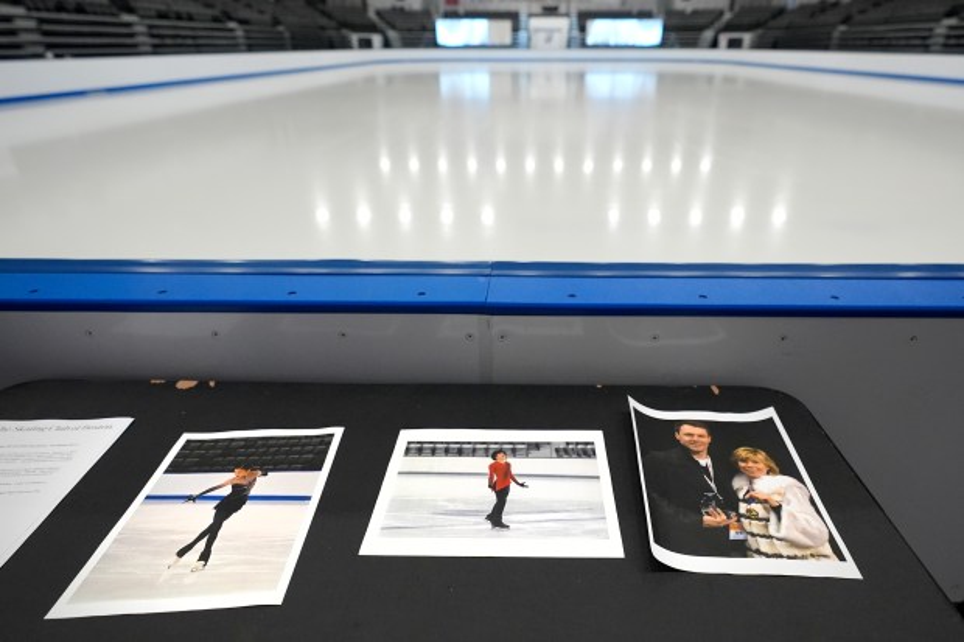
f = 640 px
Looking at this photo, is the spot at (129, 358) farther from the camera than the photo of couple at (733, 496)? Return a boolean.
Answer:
true
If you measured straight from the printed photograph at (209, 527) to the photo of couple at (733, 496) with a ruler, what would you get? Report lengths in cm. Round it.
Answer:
56
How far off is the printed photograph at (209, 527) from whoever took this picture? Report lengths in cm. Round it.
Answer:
67
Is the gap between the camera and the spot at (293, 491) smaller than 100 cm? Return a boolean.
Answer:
true
